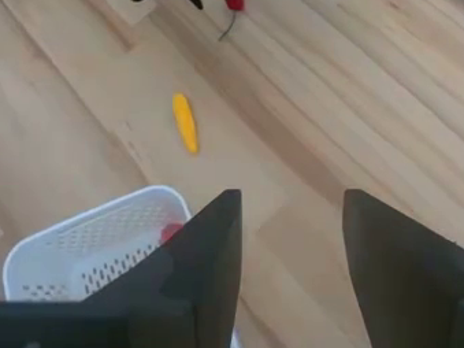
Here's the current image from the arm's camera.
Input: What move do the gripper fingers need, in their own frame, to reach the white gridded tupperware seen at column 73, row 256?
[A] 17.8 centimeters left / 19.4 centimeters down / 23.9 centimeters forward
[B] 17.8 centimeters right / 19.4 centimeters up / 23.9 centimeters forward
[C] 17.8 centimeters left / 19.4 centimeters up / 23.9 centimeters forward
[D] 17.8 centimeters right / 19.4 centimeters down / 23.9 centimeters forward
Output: A
